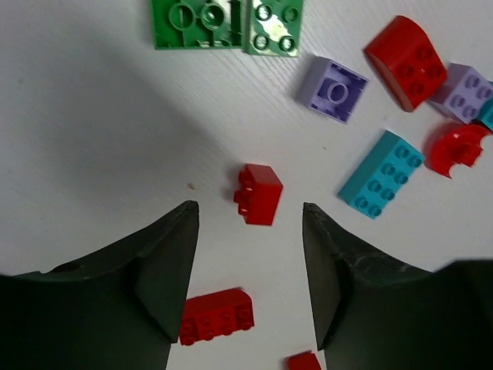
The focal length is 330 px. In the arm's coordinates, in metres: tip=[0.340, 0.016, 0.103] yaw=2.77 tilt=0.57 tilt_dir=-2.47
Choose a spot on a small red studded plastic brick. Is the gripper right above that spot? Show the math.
Small red studded plastic brick: at (219, 313)
Going straight down, the gripper lands at: (215, 150)
Offset right in the picture: about -0.007 m
Offset up in the picture: about -0.137 m
Picture right, in the arm's axes = (cos(yaw), sin(yaw)) = (cos(2.77), sin(2.77)) = (-0.932, 0.363)
Picture up, in the arm's axes = (-sin(yaw), cos(yaw)) = (-0.363, -0.932)
Move = offset right * picture right + offset up * picture up = -0.007 * (-0.932, 0.363) + (-0.137) * (-0.363, -0.932) = (0.056, 0.125) m
Goal = tip + move = (0.340, 0.016) + (0.056, 0.125) = (0.396, 0.141) m
Distance to move = sqrt(0.056^2 + 0.125^2) = 0.137 m
Lined up (within 0.02 m)? 0.137 >= 0.02, so no
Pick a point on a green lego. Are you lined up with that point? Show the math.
Green lego: at (195, 15)
Going straight down, the gripper lands at: (215, 150)
Offset right in the picture: about -0.011 m
Offset up in the picture: about 0.083 m
Picture right, in the arm's axes = (cos(yaw), sin(yaw)) = (cos(2.77), sin(2.77)) = (-0.932, 0.363)
Picture up, in the arm's axes = (-sin(yaw), cos(yaw)) = (-0.363, -0.932)
Move = offset right * picture right + offset up * picture up = -0.011 * (-0.932, 0.363) + 0.083 * (-0.363, -0.932) = (-0.020, -0.081) m
Goal = tip + move = (0.340, 0.016) + (-0.020, -0.081) = (0.320, -0.065) m
Distance to move = sqrt((-0.020)^2 + (-0.081)^2) = 0.083 m
Lined up (within 0.02 m)? 0.083 >= 0.02, so no
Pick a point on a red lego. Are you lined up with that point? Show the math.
Red lego: at (403, 54)
Going straight down, the gripper lands at: (215, 150)
Offset right in the picture: about 0.121 m
Offset up in the picture: about 0.061 m
Picture right, in the arm's axes = (cos(yaw), sin(yaw)) = (cos(2.77), sin(2.77)) = (-0.932, 0.363)
Picture up, in the arm's axes = (-sin(yaw), cos(yaw)) = (-0.363, -0.932)
Move = offset right * picture right + offset up * picture up = 0.121 * (-0.932, 0.363) + 0.061 * (-0.363, -0.932) = (-0.135, -0.013) m
Goal = tip + move = (0.340, 0.016) + (-0.135, -0.013) = (0.205, 0.003) m
Distance to move = sqrt((-0.135)^2 + (-0.013)^2) = 0.136 m
Lined up (within 0.02 m)? 0.136 >= 0.02, so no
